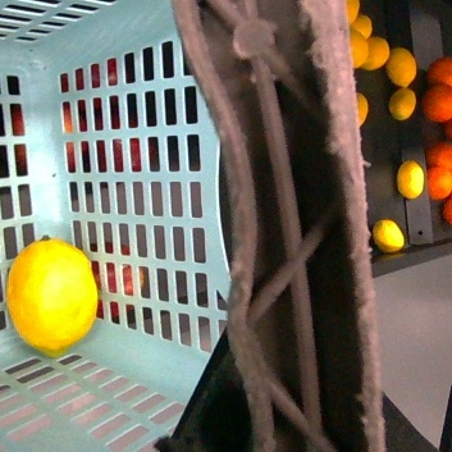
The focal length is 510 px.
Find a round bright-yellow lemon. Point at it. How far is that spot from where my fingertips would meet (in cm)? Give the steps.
Where the fingertips would meet: pixel (271, 306), depth ~ 10.2 cm
Round bright-yellow lemon: pixel (51, 293), depth ~ 27.0 cm
Forward = object depth - fingertip depth = 27.0 - 10.2 = 16.8 cm
Right of the fingertips ~ -9.9 cm
Down from the fingertips ~ 2.4 cm
Straight-line distance = sqrt(forward**2 + right**2 + down**2) = sqrt(16.8**2 + (-9.9)**2 + 2.4**2) = 19.6 cm
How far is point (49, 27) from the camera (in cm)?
28.7
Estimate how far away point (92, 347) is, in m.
0.304
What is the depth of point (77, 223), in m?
0.312
